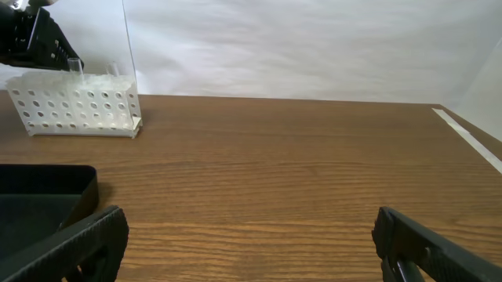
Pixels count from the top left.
If the hand keeps moving straight where it points, how far until the fingertips are level with the tray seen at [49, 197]? Answer in cm.
Answer:
Depth-wise, along the approach, the tray lies in front of the fingers by 14.4 centimetres.
Do you need to move left to be aligned with the translucent white rack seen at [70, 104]? Yes or no?
Answer:
Yes.
am i left of the tray
Yes or no?
Answer:
No.
How far forward must the end effector still travel before its fingertips draw level with the translucent white rack? Answer in cm.
Answer:
Moving straight along its axis, the tool tip reaches the level of the translucent white rack after 29.0 centimetres.
